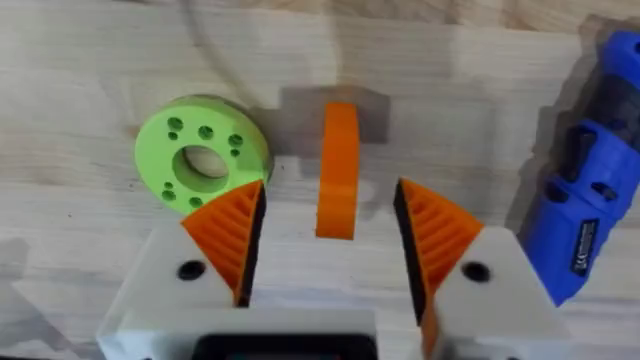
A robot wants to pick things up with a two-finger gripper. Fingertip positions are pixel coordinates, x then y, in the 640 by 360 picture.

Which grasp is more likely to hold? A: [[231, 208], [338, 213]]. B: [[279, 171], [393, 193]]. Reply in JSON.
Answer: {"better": "B", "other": "finger_hits_object"}

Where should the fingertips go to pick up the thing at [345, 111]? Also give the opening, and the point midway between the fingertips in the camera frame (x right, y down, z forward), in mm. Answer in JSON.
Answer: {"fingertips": [[299, 170], [376, 178]], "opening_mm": 42, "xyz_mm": [7, 0, 198]}

